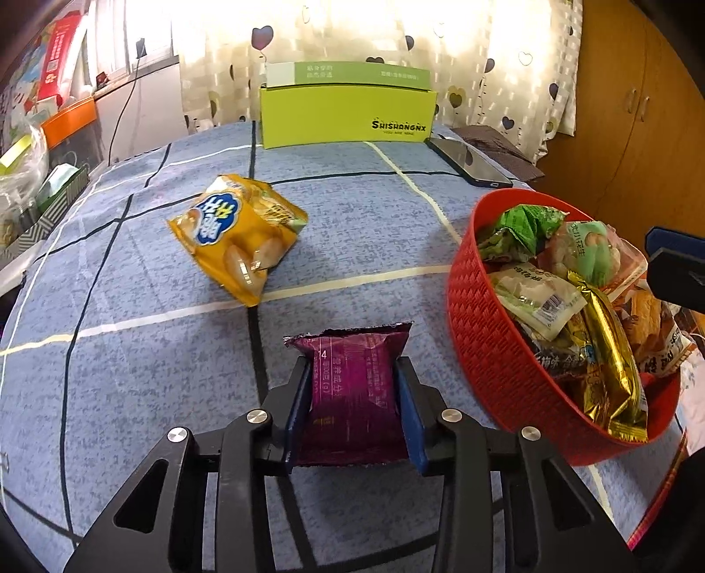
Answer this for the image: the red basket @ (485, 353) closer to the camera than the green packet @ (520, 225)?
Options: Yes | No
Yes
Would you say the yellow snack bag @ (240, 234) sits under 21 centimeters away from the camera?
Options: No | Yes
Yes
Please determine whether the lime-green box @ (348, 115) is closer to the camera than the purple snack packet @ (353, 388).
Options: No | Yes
No
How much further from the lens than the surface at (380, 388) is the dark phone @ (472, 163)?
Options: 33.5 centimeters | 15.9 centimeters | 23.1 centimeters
23.1 centimeters
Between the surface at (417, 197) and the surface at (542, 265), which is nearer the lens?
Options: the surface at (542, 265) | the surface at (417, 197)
the surface at (542, 265)
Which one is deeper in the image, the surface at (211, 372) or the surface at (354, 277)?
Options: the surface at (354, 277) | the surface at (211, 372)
the surface at (354, 277)
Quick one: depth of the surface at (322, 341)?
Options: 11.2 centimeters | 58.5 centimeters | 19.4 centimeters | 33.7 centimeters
11.2 centimeters
